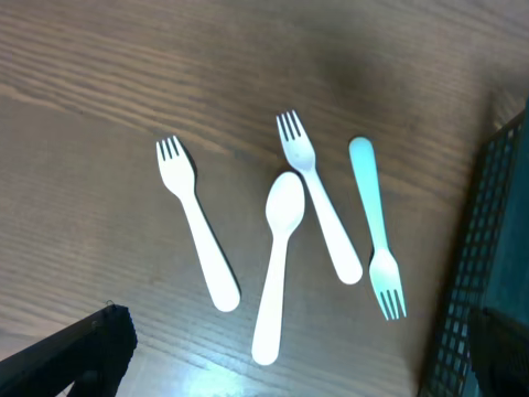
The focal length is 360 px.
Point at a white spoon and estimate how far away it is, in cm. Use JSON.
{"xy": [285, 199], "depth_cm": 31.1}
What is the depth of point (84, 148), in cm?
31.2
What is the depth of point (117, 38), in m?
0.331
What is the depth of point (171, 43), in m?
0.334
